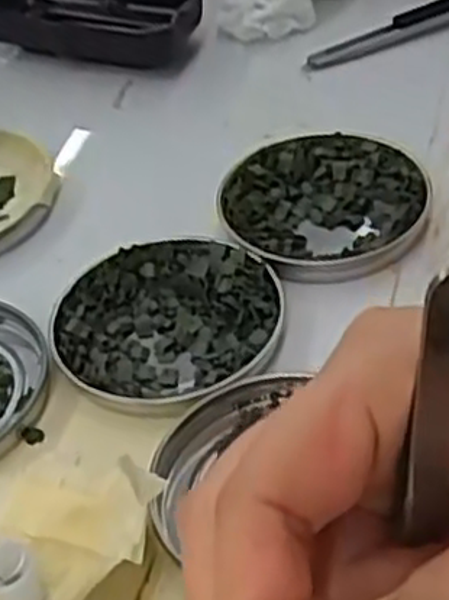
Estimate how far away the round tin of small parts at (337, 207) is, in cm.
35.8
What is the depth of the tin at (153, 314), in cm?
32.6
